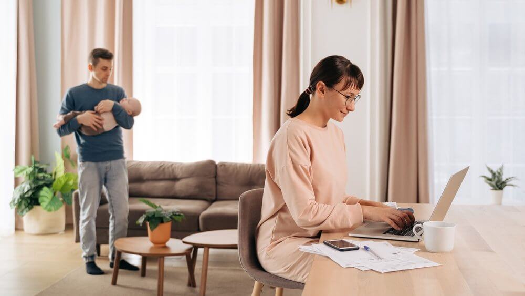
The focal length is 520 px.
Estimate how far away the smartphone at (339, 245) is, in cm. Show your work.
Edge pixels: (326, 245), (357, 245)
Actual span parallel to the image plane ~ 8.6 cm
Span in pixels = 357 - 326 = 31 px
Distance from the camera = focal length * actual span / span in pixels = 520 * 8.6 / 31 = 144.3 cm
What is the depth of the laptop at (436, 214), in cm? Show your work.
Edge pixels: (348, 235), (468, 169)
Actual span parallel to the image plane ~ 42.1 cm
Span in pixels = sqrt((468 - 348)**2 + (235 - 169)**2) = 137 px
Distance from the camera = focal length * actual span / span in pixels = 520 * 42.1 / 137 = 159.8 cm
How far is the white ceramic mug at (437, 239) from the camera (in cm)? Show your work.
Edge pixels: (412, 231), (455, 231)
Actual span parallel to the image plane ~ 11.5 cm
Span in pixels = 455 - 412 = 43 px
Distance from the camera = focal length * actual span / span in pixels = 520 * 11.5 / 43 = 139.1 cm
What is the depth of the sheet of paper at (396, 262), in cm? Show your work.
Edge pixels: (362, 266), (439, 265)
Actual span parallel to the image plane ~ 18.9 cm
Span in pixels = sqrt((439 - 362)**2 + (266 - 265)**2) = 77 px
Distance from the camera = focal length * actual span / span in pixels = 520 * 18.9 / 77 = 127.6 cm
